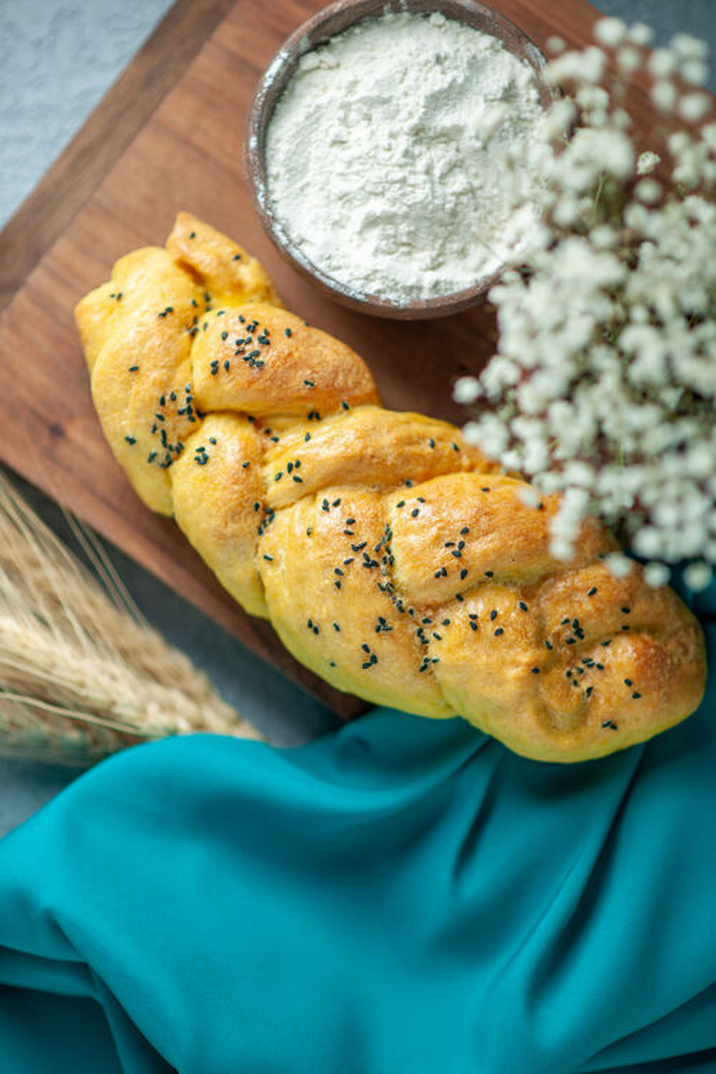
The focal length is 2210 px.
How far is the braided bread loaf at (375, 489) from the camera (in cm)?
77.2
